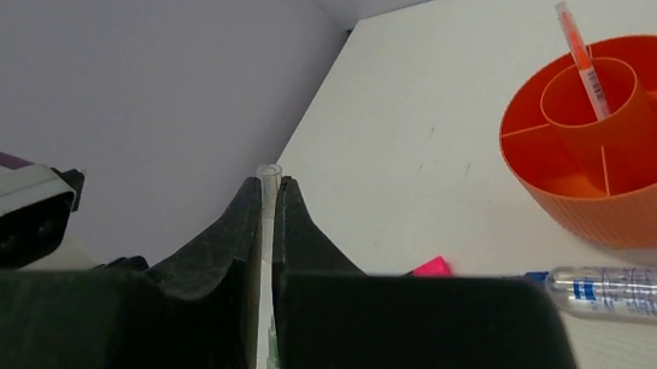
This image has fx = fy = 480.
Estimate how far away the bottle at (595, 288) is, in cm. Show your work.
Real size ≈ 3.5 cm
Edges: (595, 316), (596, 268)
Size in the image = √((596 − 595)² + (316 − 268)²) = 48 px
Distance = focal length × real size / size in the image = 480 × 3.5 / 48 = 35.0 cm
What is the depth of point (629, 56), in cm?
37.0
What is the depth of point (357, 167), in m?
0.661
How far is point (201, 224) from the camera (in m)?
0.797
